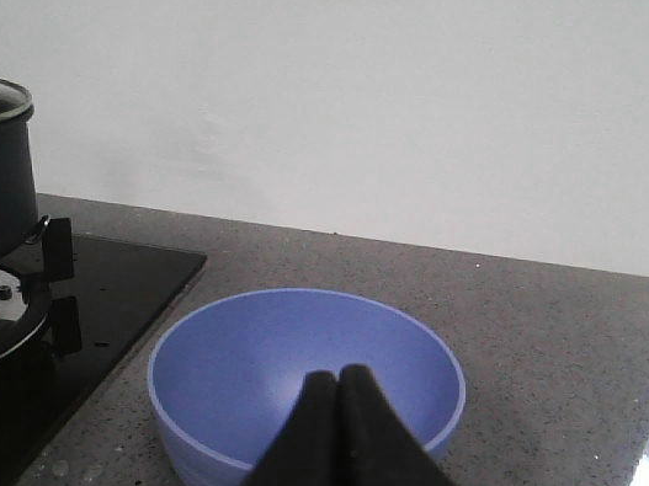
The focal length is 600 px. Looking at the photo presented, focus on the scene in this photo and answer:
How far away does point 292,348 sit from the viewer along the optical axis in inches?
14.06

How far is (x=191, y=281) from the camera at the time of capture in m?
0.517

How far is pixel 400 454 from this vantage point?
0.266ft

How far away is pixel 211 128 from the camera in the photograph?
61.9cm

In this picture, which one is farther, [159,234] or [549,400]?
[159,234]

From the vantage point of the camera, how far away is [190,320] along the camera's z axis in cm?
32.6

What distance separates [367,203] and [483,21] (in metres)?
0.205

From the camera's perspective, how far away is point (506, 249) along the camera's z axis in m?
0.628

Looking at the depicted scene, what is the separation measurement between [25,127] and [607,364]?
0.436m

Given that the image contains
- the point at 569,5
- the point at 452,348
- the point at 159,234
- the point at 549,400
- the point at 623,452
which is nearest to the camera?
the point at 623,452

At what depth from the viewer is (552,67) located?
1.825 feet

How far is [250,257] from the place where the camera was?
565 millimetres

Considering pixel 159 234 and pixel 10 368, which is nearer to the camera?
pixel 10 368

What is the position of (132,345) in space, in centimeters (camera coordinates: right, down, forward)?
(-13.3, 7.1, 42.2)

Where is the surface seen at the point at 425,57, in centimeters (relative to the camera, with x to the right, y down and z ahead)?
(9.5, -17.5, 56.9)

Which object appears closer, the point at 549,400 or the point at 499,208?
the point at 549,400

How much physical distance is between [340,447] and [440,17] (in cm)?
53.3

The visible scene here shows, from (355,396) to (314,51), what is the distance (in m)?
0.524

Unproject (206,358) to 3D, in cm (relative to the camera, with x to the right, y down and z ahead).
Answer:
(-6.5, 6.4, 33.4)

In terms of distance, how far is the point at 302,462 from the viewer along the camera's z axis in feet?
0.263

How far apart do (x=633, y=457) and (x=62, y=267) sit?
0.407 m

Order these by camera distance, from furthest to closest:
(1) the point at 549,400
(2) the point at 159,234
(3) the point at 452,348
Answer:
(2) the point at 159,234
(3) the point at 452,348
(1) the point at 549,400

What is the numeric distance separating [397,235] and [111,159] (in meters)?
0.313
